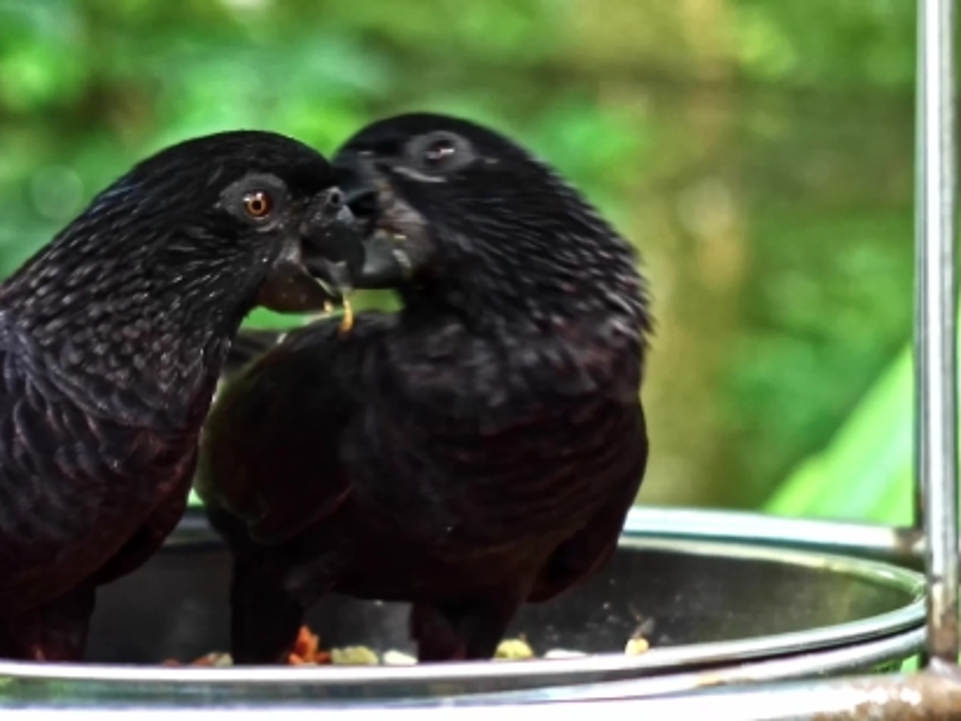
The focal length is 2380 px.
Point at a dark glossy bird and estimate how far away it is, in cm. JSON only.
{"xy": [439, 404], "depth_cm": 64.9}
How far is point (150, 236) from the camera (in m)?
0.661
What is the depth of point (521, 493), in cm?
64.7
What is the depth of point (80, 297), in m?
0.665
